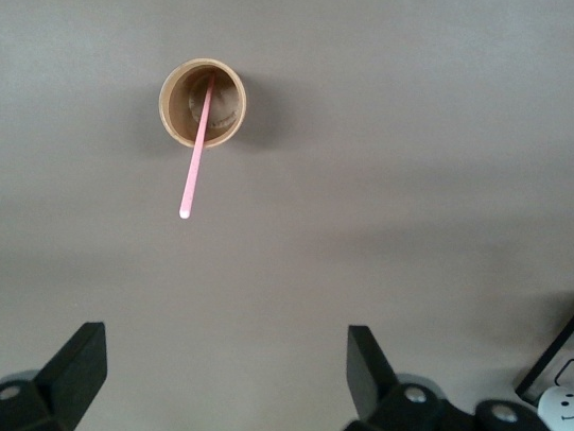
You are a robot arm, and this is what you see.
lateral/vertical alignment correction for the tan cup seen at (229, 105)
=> Move 0.019 m left and 0.115 m up.
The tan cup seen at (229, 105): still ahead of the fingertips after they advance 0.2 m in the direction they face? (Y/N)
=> Y
